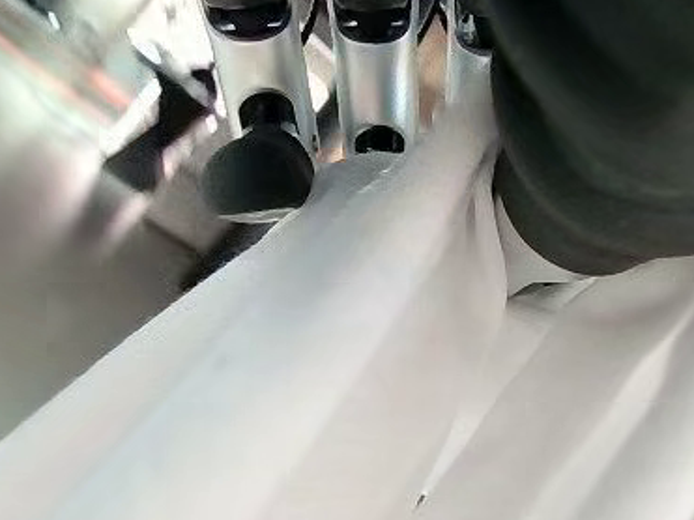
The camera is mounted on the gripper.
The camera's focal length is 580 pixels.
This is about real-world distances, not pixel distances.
* **Distance (the spot at (141, 479), the spot at (418, 513)):** 35 mm
* **the spot at (141, 479) camera distance:** 72 mm
* **measured depth of the spot at (418, 513):** 76 mm
* **the spot at (506, 210) or the spot at (253, 103) farther away:** The spot at (253, 103)
* **the spot at (290, 290) distance from viewpoint:** 80 mm
* **measured depth of the spot at (668, 367):** 66 mm
* **viewer distance to the spot at (62, 515):** 75 mm
* **spatial distance the spot at (62, 515) to the spot at (290, 290):** 39 mm
